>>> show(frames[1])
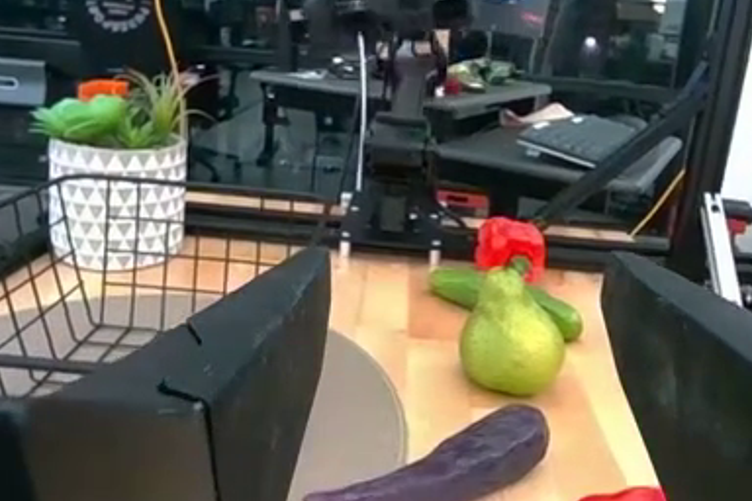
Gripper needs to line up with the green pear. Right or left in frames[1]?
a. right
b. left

a. right

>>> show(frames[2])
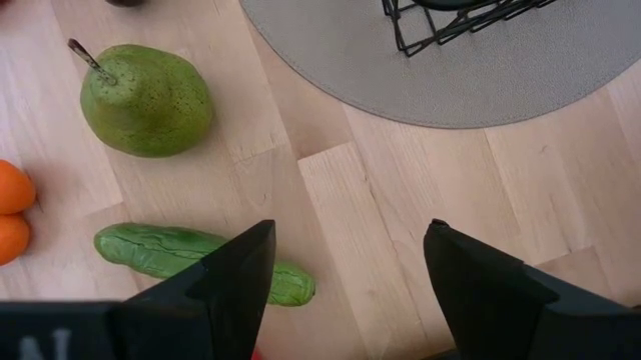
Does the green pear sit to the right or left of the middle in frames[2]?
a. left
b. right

a. left

